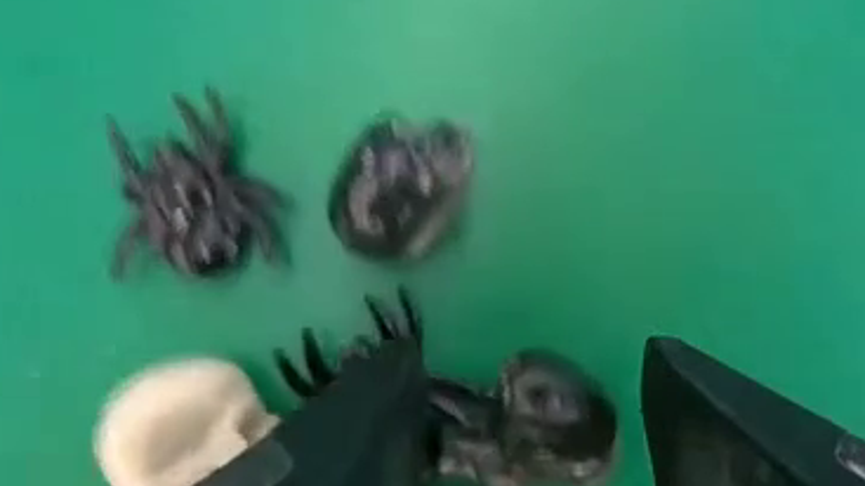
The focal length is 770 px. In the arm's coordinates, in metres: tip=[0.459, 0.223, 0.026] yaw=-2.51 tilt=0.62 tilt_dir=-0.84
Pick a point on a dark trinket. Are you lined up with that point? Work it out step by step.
Dark trinket: pixel (524, 418)
Going straight down, the gripper lands at: (532, 374)
Error right in the image ≈ -0.001 m
Error up in the image ≈ -0.007 m
Image right, in the arm's axes = (cos(yaw), sin(yaw)) = (cos(-2.51), sin(-2.51)) = (-0.807, -0.590)
Image up, in the arm's axes = (-sin(yaw), cos(yaw)) = (0.590, -0.807)
Move = error right × image right + error up × image up = -0.001 × (-0.807, -0.590) + (-0.007) × (0.590, -0.807) = (-0.003, 0.006) m
Goal = tip + move = (0.459, 0.223) + (-0.003, 0.006) = (0.456, 0.229) m
Distance to move = √((-0.003)² + 0.006²) = 0.007 m
Lined up (within 0.02 m)? 0.007 < 0.02, so yes
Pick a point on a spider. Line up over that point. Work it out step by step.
Spider: pixel (192, 199)
Going straight down, the gripper lands at: (532, 374)
Error right in the image ≈ -0.047 m
Error up in the image ≈ 0.025 m
Image right, in the arm's axes = (cos(yaw), sin(yaw)) = (cos(-2.51), sin(-2.51)) = (-0.807, -0.590)
Image up, in the arm's axes = (-sin(yaw), cos(yaw)) = (0.590, -0.807)
Move = error right × image right + error up × image up = -0.047 × (-0.807, -0.590) + 0.025 × (0.590, -0.807) = (0.053, 0.008) m
Goal = tip + move = (0.459, 0.223) + (0.053, 0.008) = (0.512, 0.231) m
Distance to move = √(0.053² + 0.008²) = 0.054 m
Lined up before moving (within 0.02 m)? 0.054 ≥ 0.02, so no
